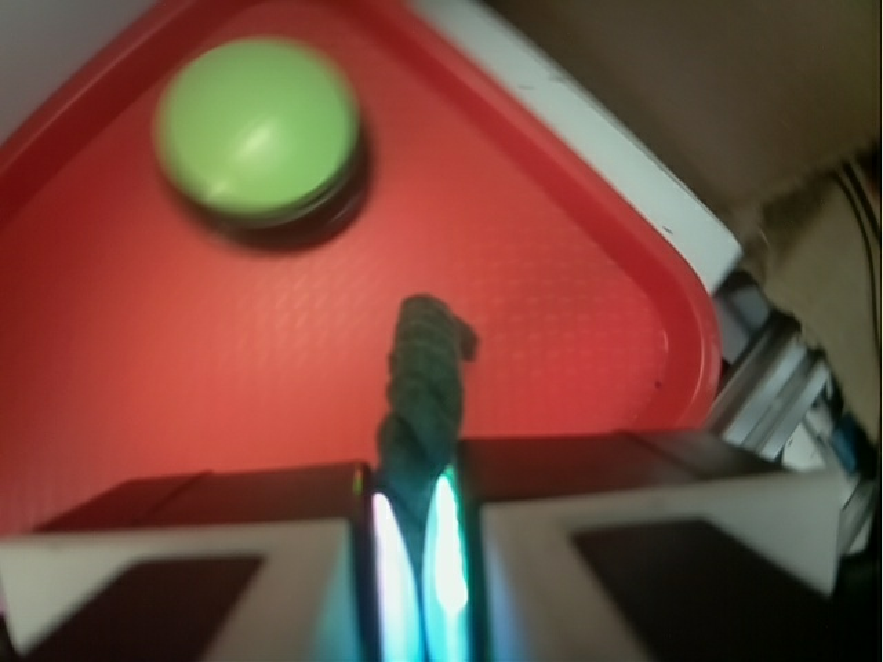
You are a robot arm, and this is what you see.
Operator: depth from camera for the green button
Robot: 16.1 cm
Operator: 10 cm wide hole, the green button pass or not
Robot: yes
